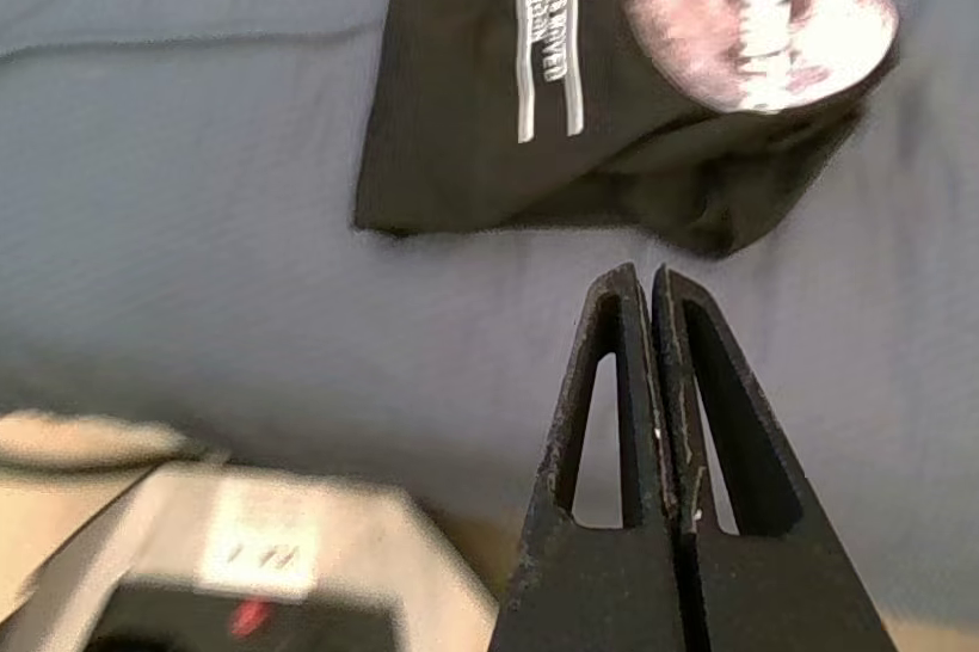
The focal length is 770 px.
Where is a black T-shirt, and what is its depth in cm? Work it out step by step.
Location: (636, 59)
Edges: (384, 39), (880, 74)
Size in the image = sqrt((880 - 384)^2 + (74 - 39)^2) = 497 px
Real size ≈ 25.8 cm
Depth = focal length * real size / size in the image = 770 * 25.8 / 497 = 40.0 cm
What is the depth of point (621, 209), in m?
0.390
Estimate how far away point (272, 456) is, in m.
0.487
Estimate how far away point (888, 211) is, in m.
0.400
